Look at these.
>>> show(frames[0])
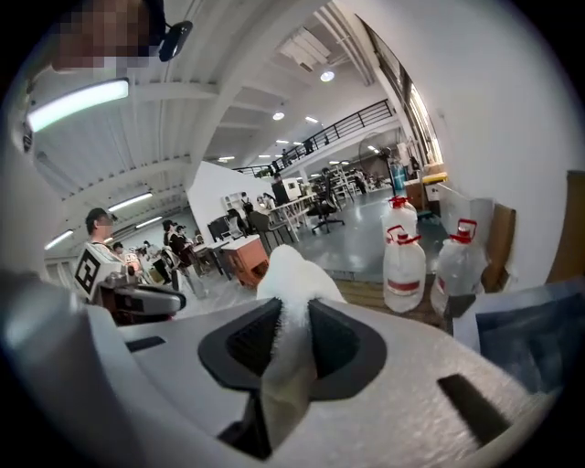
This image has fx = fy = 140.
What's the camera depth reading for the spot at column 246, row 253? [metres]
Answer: 1.83
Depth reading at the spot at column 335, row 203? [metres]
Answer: 2.58
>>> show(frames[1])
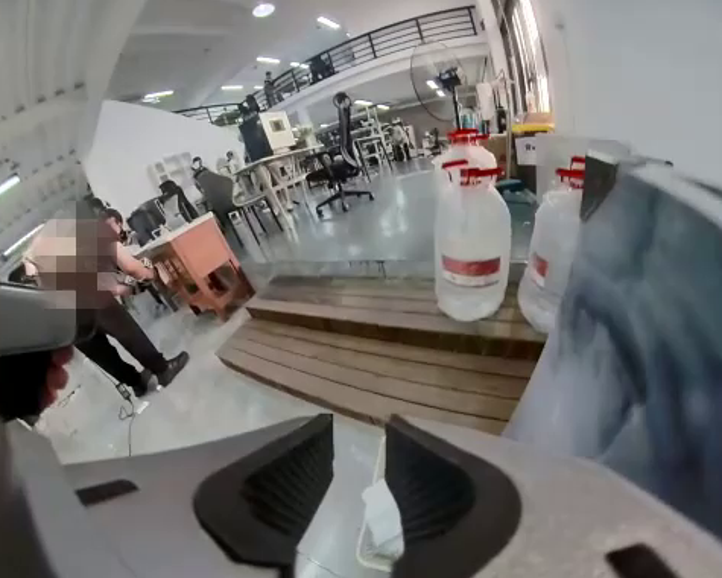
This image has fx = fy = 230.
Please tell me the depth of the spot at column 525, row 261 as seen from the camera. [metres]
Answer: 0.91
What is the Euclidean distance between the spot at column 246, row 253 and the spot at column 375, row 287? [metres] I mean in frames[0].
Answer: 1.59
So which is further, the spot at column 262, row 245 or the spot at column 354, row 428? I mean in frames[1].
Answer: spot at column 262, row 245
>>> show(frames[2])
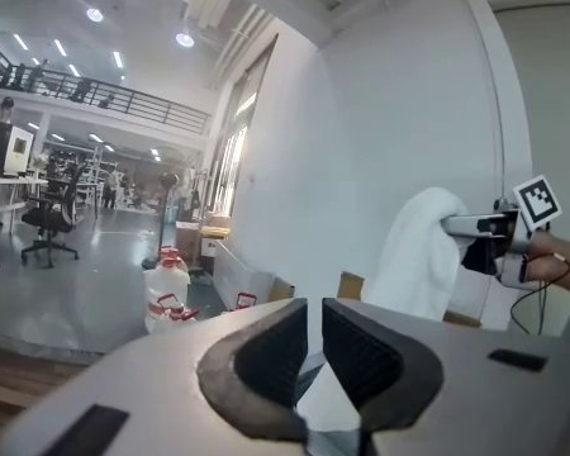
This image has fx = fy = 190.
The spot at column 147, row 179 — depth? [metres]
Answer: 5.19
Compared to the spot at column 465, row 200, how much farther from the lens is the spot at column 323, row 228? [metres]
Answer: 0.58
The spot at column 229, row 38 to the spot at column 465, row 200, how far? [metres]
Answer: 5.83
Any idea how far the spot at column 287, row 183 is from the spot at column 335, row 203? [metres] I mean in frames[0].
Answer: 1.05
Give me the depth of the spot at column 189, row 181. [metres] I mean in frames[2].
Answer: 5.39
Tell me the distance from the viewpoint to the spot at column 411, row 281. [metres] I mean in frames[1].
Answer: 1.17
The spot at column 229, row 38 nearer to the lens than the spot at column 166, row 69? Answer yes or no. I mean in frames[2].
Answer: yes
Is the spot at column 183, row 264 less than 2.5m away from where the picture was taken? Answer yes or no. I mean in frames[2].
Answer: yes
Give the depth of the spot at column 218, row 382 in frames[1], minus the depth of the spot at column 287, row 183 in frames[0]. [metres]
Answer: -1.60
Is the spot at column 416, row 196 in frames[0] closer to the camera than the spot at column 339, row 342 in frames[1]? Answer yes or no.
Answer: no
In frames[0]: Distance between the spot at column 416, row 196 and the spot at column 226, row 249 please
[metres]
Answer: 3.11
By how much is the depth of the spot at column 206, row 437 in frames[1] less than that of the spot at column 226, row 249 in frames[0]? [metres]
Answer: 1.13
